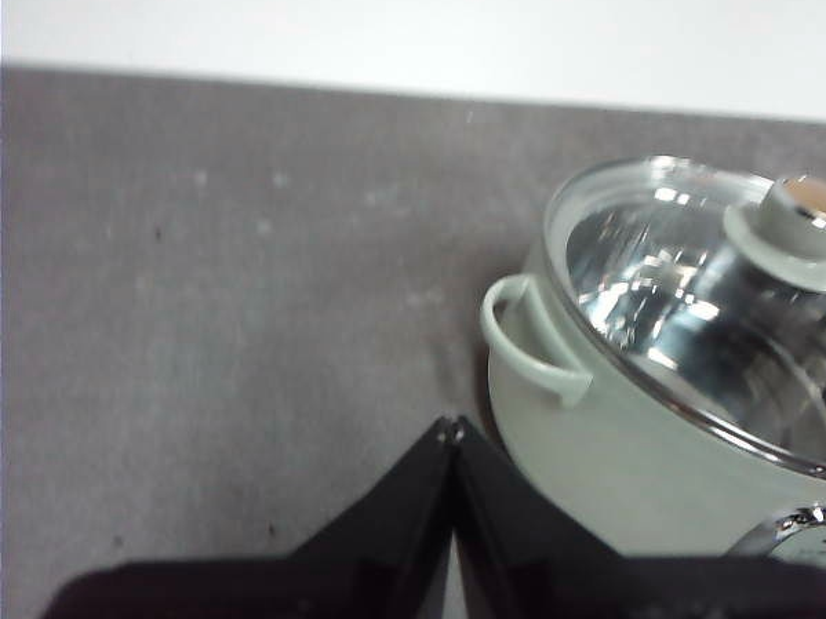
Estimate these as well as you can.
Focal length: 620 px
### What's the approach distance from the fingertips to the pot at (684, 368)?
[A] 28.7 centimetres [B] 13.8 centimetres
[A] 28.7 centimetres

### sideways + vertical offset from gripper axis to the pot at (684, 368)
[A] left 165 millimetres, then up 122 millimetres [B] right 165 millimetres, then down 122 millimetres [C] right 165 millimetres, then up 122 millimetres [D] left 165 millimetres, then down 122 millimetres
[B] right 165 millimetres, then down 122 millimetres

